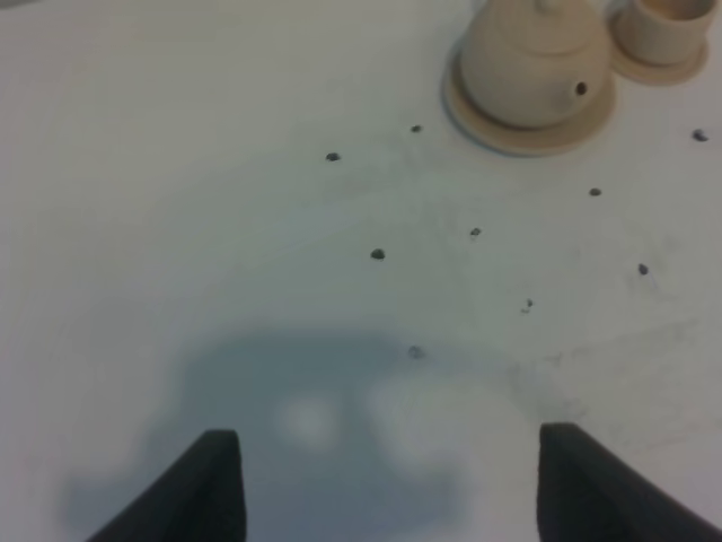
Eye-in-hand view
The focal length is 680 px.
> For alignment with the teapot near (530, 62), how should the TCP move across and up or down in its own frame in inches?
right: 3.5 inches / up: 1.4 inches
